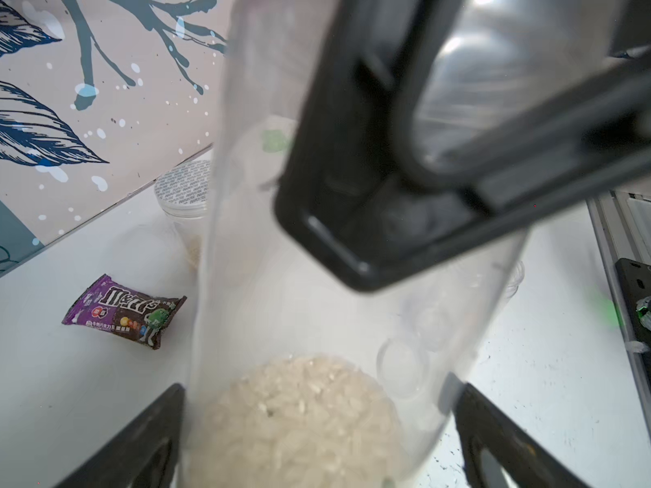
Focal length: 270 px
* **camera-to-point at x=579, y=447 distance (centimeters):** 25
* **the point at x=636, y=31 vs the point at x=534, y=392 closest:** point at x=636, y=31
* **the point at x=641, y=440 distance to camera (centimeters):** 26
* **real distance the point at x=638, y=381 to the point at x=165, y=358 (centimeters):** 49
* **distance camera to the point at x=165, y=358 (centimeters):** 29
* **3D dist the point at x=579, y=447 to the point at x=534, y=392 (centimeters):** 5
